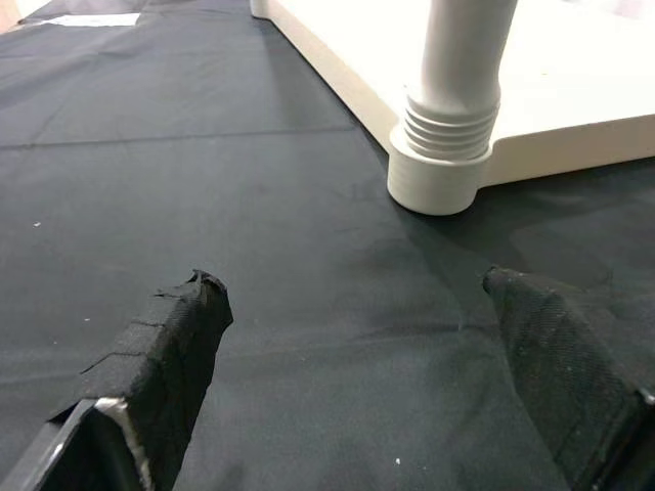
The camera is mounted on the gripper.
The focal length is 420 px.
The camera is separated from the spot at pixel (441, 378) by 159 mm.
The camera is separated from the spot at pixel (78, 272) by 201 mm.
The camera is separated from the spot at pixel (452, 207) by 227 mm.
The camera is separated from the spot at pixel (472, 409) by 150 mm.
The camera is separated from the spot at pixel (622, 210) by 244 mm.
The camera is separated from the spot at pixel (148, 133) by 309 mm.
